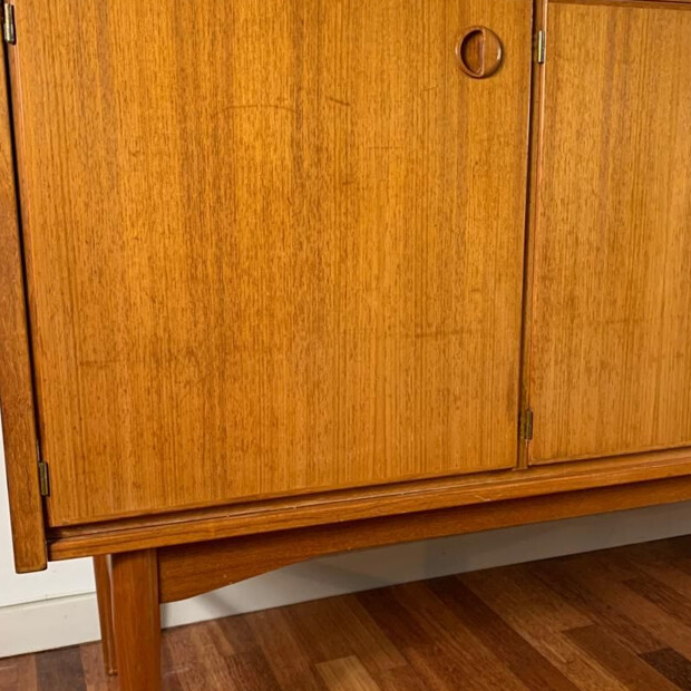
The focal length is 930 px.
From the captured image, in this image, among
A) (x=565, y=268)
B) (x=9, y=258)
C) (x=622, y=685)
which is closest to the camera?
(x=9, y=258)

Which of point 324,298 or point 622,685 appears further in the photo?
point 622,685

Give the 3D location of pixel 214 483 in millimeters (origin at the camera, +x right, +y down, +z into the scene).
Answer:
(-139, 146, 990)

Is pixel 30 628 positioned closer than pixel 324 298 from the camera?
No

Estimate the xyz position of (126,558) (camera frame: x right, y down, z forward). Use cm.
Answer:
(-23, 23, 99)

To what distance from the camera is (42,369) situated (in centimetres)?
92

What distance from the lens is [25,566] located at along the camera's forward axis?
3.09 feet

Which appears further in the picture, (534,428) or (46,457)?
(534,428)

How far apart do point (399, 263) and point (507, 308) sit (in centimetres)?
15

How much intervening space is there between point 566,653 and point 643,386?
543 mm

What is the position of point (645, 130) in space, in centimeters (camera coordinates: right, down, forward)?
(35, -25, 109)

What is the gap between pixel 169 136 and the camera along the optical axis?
36.0 inches

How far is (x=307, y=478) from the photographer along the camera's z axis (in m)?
1.02

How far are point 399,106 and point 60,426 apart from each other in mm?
477

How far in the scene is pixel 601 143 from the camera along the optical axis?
42.2 inches

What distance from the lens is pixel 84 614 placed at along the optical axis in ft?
5.03

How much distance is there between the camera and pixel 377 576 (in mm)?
1716

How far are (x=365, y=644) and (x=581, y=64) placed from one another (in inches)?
37.5

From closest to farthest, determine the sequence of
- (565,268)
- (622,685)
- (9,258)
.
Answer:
(9,258) < (565,268) < (622,685)

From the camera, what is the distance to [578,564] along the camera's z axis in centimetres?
183

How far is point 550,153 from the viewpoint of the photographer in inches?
41.5

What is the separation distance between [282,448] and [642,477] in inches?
18.7

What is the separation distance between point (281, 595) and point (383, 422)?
0.73 metres
